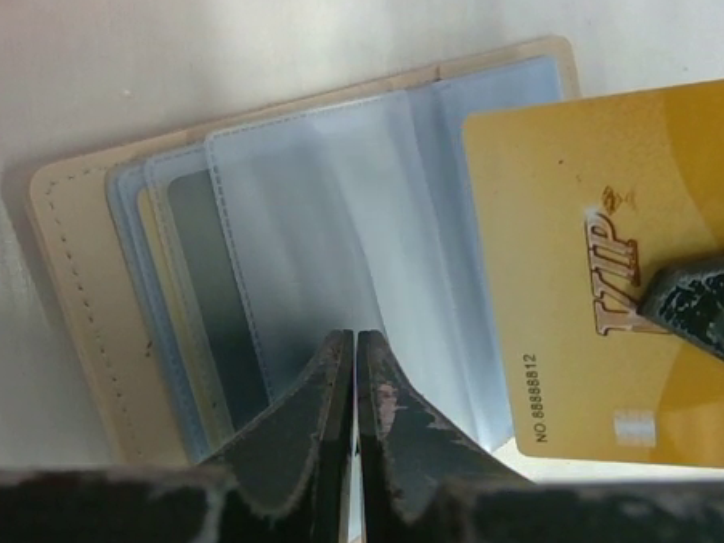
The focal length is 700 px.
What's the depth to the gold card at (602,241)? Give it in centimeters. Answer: ~13.7 cm
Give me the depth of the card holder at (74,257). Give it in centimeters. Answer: ~12.1 cm
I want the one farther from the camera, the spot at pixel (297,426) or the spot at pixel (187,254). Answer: The spot at pixel (187,254)
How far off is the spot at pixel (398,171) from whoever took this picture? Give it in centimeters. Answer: ~16.3 cm
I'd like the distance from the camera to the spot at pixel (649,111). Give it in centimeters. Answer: ~12.4 cm
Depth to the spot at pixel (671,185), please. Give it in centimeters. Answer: ~12.7 cm
